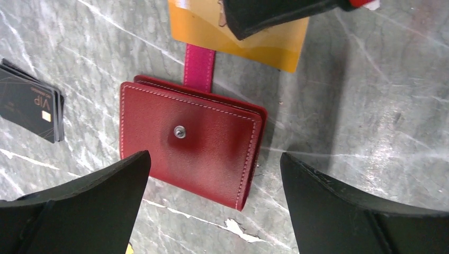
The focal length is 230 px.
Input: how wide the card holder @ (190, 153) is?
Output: Somewhere near 75 millimeters.
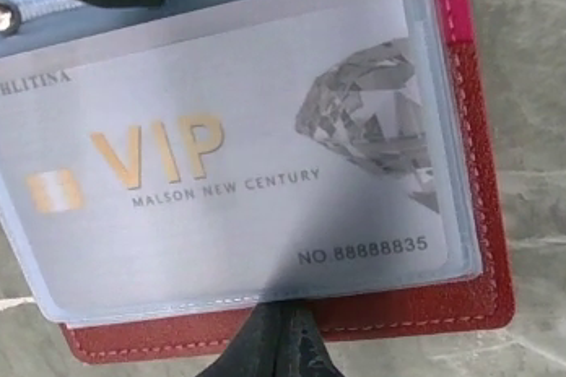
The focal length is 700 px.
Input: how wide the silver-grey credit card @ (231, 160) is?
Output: Somewhere near 56 millimeters.
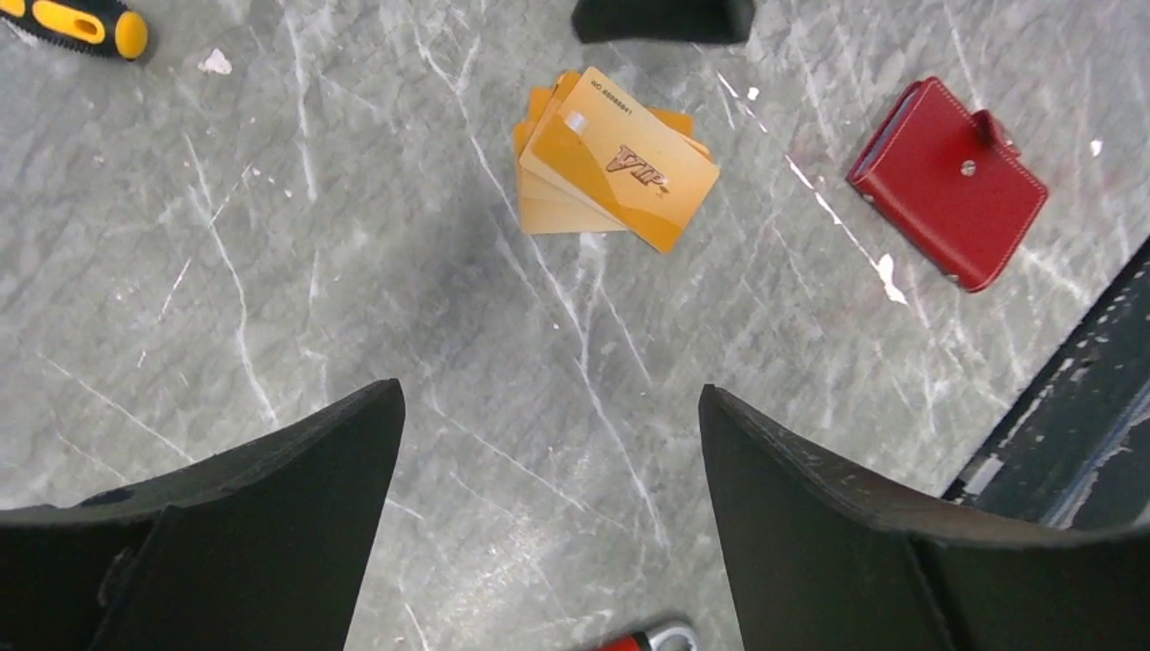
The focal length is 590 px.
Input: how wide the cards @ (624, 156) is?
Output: Somewhere near 70 millimeters.
